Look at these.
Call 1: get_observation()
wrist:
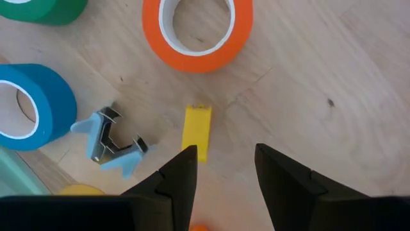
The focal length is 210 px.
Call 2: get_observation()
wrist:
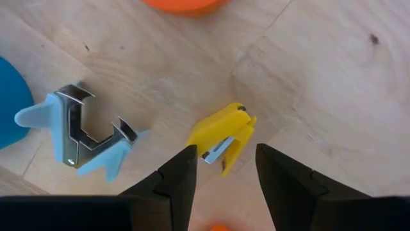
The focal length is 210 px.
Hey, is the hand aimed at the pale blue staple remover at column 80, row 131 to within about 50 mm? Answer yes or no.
no

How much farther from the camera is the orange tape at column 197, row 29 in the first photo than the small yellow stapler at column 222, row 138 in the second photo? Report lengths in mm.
30 mm

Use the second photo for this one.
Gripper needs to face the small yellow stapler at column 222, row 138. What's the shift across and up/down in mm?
2 mm to the left, then 5 mm up

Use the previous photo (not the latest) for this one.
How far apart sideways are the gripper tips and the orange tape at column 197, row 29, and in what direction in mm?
16 mm to the left

